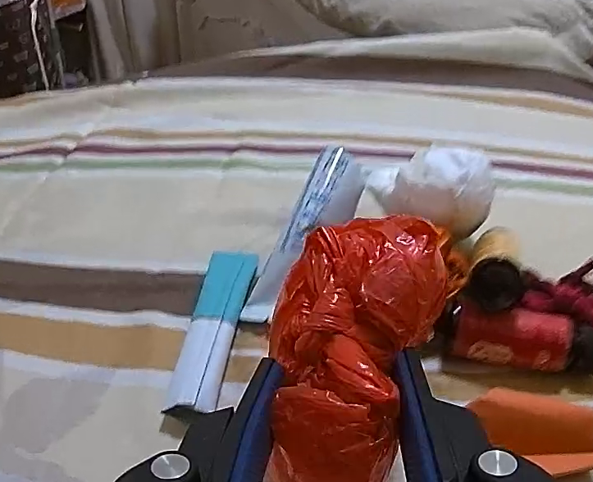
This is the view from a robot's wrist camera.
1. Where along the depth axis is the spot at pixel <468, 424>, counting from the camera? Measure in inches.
3.5
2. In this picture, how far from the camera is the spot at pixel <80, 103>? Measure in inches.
16.1
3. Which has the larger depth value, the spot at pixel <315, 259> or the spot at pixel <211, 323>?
spot at pixel <211, 323>
